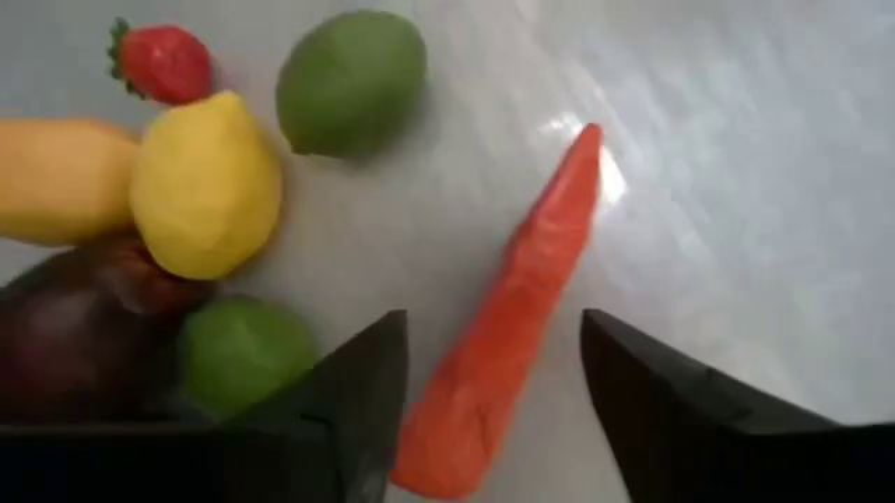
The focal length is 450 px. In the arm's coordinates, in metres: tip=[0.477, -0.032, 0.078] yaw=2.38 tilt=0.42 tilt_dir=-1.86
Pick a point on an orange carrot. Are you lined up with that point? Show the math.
Orange carrot: at (512, 329)
Going straight down, the gripper lands at: (509, 309)
Gap right in the picture ≈ 0.001 m
Gap up in the picture ≈ -0.006 m
Picture right, in the arm's axes = (cos(yaw), sin(yaw)) = (cos(2.38), sin(2.38)) = (-0.724, 0.690)
Picture up, in the arm's axes = (-sin(yaw), cos(yaw)) = (-0.690, -0.724)
Move = gap right · picture right + gap up · picture up = 0.001 · (-0.724, 0.690) + (-0.006) · (-0.690, -0.724) = (0.003, 0.005) m
Target = tip + move = (0.477, -0.032) + (0.003, 0.005) = (0.480, -0.027) m
Length of the move = √(0.003² + 0.005²) = 0.006 m
Lined up (within 0.02 m)? 0.006 < 0.02, so yes
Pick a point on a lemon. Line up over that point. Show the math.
Lemon: at (204, 182)
Going straight down, the gripper lands at: (509, 309)
Gap right in the picture ≈ -0.104 m
Gap up in the picture ≈ 0.043 m
Picture right, in the arm's axes = (cos(yaw), sin(yaw)) = (cos(2.38), sin(2.38)) = (-0.724, 0.690)
Picture up, in the arm's axes = (-sin(yaw), cos(yaw)) = (-0.690, -0.724)
Move = gap right · picture right + gap up · picture up = -0.104 · (-0.724, 0.690) + 0.043 · (-0.690, -0.724) = (0.046, -0.103) m
Target = tip + move = (0.477, -0.032) + (0.046, -0.103) = (0.523, -0.135) m
Length of the move = √(0.046² + (-0.103)²) = 0.113 m
Lined up already (within 0.02 m)? 0.113 ≥ 0.02, so no
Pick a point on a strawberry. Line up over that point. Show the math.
Strawberry: at (164, 60)
Going straight down, the gripper lands at: (509, 309)
Gap right in the picture ≈ -0.133 m
Gap up in the picture ≈ 0.094 m
Picture right, in the arm's axes = (cos(yaw), sin(yaw)) = (cos(2.38), sin(2.38)) = (-0.724, 0.690)
Picture up, in the arm's axes = (-sin(yaw), cos(yaw)) = (-0.690, -0.724)
Move = gap right · picture right + gap up · picture up = -0.133 · (-0.724, 0.690) + 0.094 · (-0.690, -0.724) = (0.031, -0.160) m
Target = tip + move = (0.477, -0.032) + (0.031, -0.160) = (0.508, -0.192) m
Length of the move = √(0.031² + (-0.160)²) = 0.163 m
Lined up already (within 0.02 m)? 0.163 ≥ 0.02, so no
